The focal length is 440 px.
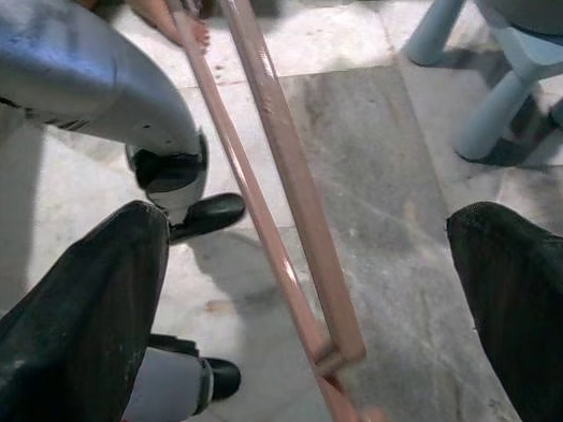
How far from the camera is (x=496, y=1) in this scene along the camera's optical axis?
2.328 feet

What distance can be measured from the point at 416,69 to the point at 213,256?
2.079 feet

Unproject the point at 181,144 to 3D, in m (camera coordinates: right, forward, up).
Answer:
(-0.114, 0.490, 0.076)

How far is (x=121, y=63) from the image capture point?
1.148 feet

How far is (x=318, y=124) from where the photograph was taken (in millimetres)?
966

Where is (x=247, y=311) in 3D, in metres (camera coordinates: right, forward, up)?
(-0.063, 0.826, -0.188)

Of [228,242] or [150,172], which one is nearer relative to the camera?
[150,172]

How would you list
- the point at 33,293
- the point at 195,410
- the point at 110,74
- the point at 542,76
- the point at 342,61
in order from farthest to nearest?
1. the point at 342,61
2. the point at 542,76
3. the point at 195,410
4. the point at 110,74
5. the point at 33,293

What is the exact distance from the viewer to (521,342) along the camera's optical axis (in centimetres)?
7.8

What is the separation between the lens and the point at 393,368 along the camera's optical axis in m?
0.804

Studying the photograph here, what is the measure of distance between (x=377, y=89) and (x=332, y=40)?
0.567 ft

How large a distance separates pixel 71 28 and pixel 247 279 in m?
0.605

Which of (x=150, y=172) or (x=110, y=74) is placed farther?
(x=150, y=172)

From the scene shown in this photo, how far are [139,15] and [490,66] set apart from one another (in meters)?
0.870

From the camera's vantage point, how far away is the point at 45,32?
29.1cm

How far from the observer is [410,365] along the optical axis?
80.6 centimetres

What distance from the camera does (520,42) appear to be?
28.26 inches

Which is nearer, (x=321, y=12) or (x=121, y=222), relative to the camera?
(x=121, y=222)

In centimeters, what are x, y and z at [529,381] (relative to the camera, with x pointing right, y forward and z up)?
(4.3, 7.8, -3.0)

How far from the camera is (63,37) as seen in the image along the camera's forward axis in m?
0.303

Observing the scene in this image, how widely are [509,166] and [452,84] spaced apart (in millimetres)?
228

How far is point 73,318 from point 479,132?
925 mm

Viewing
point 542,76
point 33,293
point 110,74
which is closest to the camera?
point 33,293
